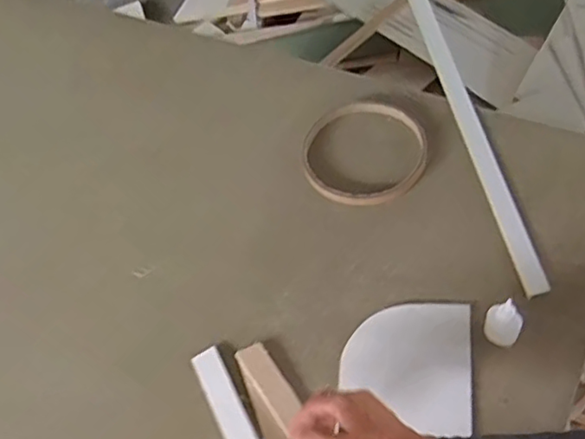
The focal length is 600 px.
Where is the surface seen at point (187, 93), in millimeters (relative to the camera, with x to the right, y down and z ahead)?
(-134, -163, 905)

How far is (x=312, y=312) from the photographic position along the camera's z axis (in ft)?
2.38

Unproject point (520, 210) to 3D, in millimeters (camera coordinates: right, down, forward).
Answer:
(287, -10, 735)

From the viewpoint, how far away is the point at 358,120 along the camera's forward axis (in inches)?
34.13

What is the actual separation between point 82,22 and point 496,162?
24.46 inches

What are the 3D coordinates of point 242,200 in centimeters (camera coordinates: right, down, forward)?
(-5.6, -1.8, 79.0)

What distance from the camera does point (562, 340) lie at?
64.5cm

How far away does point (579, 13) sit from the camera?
1.40 m

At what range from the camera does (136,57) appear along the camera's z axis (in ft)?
3.04

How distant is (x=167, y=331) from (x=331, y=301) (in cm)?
19.7

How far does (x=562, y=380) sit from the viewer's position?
62.1 cm

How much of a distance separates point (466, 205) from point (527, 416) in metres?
0.28

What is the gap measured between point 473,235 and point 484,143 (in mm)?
128

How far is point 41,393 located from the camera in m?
0.70

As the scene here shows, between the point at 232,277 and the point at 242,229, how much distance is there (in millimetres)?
62

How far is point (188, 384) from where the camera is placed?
0.70 meters

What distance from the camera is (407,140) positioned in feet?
2.72

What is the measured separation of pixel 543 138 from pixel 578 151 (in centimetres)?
4.7
